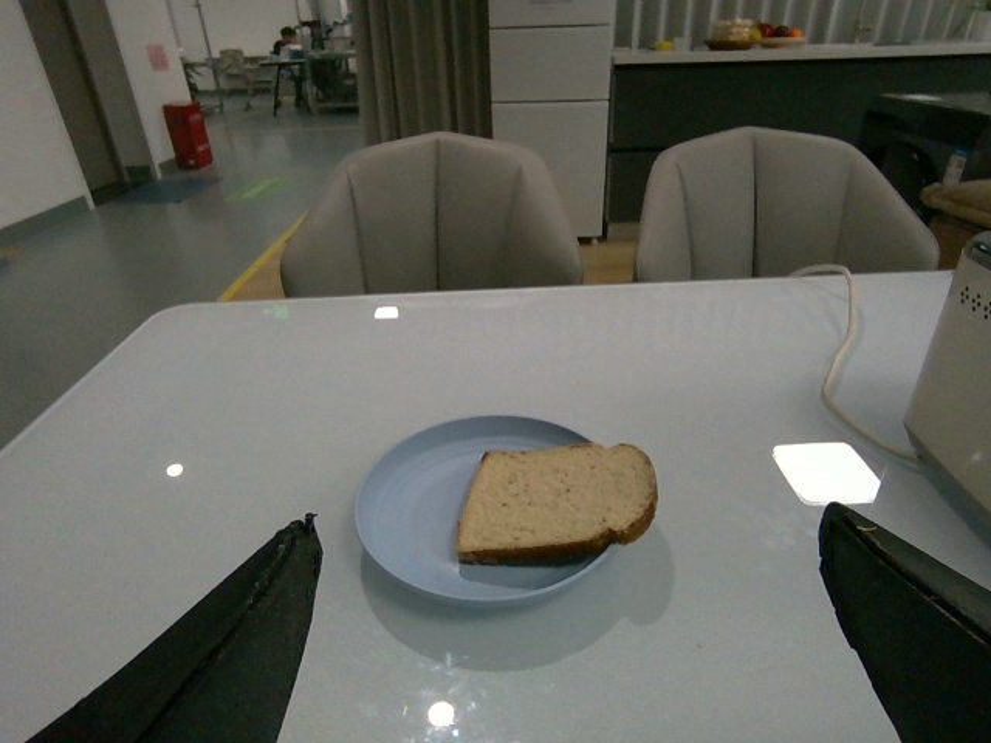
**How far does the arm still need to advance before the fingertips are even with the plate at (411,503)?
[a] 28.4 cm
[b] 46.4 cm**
[a] 28.4 cm

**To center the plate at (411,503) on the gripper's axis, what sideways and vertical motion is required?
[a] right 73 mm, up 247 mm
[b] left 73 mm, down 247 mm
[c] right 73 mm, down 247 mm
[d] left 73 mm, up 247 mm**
[b] left 73 mm, down 247 mm

